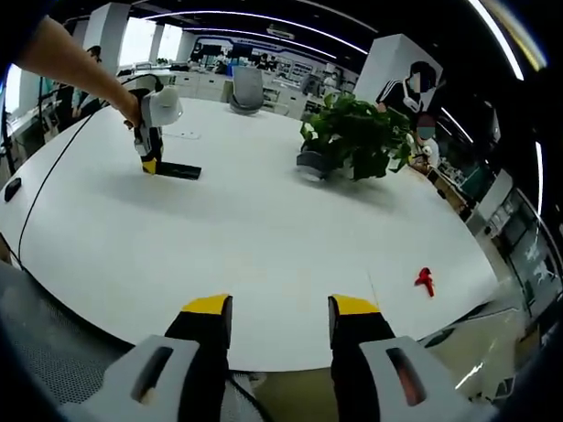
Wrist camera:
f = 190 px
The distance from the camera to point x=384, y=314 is 281mm.
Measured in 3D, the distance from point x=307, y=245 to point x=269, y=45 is 5561mm.
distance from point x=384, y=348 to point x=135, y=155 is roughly 601mm
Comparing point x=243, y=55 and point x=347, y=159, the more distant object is point x=243, y=55.
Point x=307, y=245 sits 359mm from the camera.
